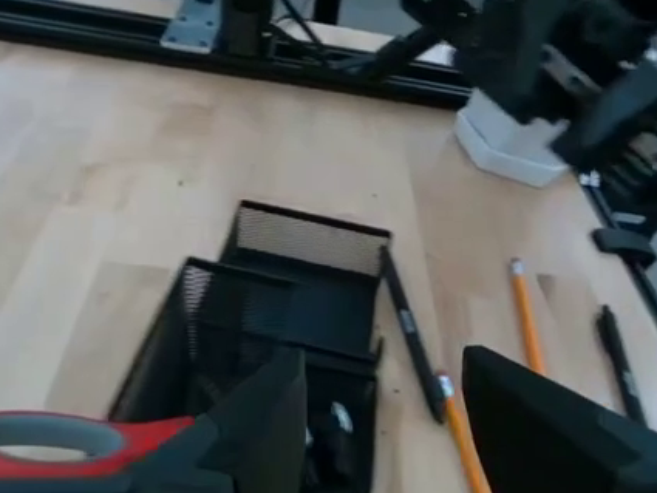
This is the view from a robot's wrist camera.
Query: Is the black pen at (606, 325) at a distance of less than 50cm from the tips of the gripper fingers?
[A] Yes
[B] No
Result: A
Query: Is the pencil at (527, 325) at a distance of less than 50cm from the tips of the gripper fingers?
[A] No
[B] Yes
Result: B
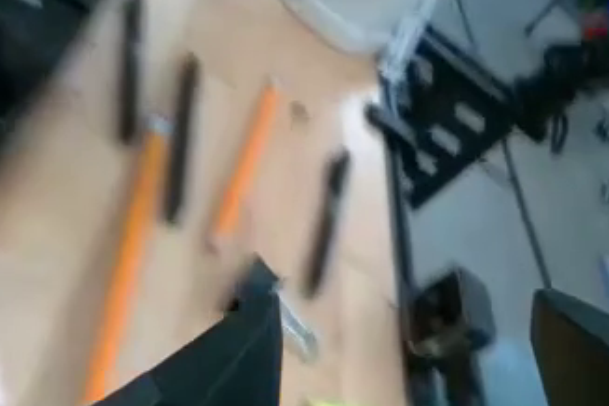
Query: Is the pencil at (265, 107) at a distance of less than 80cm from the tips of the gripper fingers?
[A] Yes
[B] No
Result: A
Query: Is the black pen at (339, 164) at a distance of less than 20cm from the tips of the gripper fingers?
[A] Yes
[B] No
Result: B
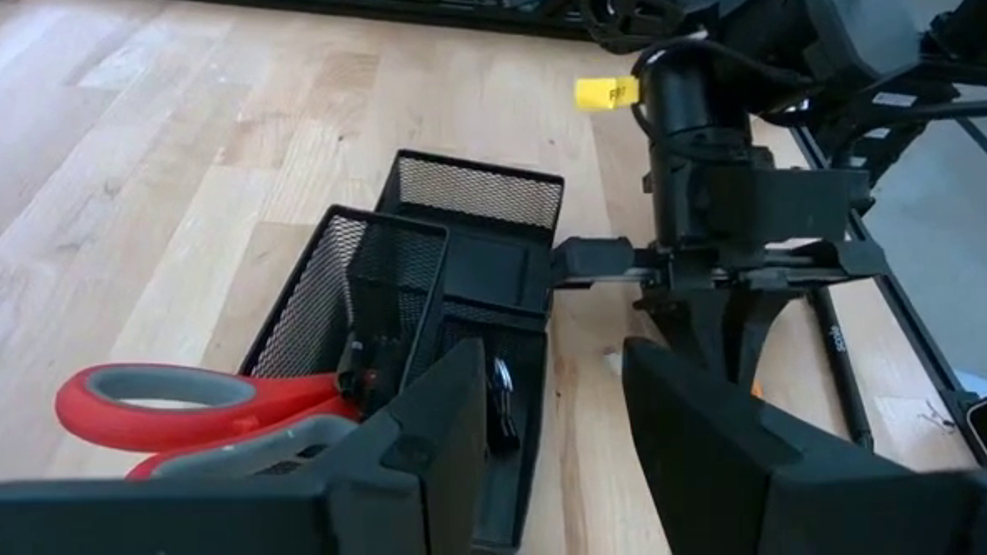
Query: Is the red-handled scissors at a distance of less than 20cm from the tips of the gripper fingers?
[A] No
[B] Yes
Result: B
